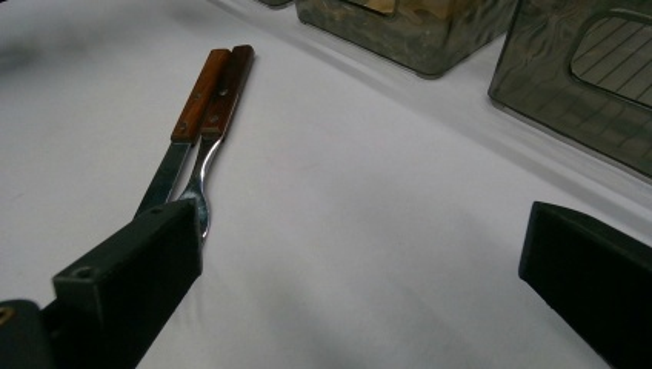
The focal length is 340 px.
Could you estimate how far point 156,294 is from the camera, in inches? In camera coordinates, point 156,294 has a depth of 2.7 in.
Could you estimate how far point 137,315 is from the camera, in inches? In camera coordinates, point 137,315 has a depth of 2.5 in.
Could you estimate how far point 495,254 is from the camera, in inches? In camera coordinates, point 495,254 has a depth of 5.4 in.
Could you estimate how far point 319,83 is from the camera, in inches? In camera coordinates, point 319,83 has a depth of 8.9 in.
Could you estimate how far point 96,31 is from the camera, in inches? In camera coordinates, point 96,31 has a depth of 12.9 in.
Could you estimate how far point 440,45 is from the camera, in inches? In camera coordinates, point 440,45 has a depth of 7.9 in.
